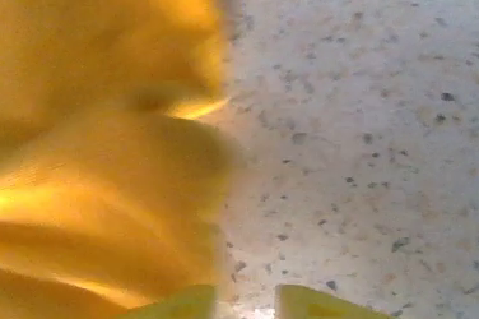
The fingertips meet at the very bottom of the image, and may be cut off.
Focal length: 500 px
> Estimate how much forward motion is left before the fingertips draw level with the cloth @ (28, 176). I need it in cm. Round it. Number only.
6
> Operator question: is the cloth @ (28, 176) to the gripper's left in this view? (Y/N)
Y
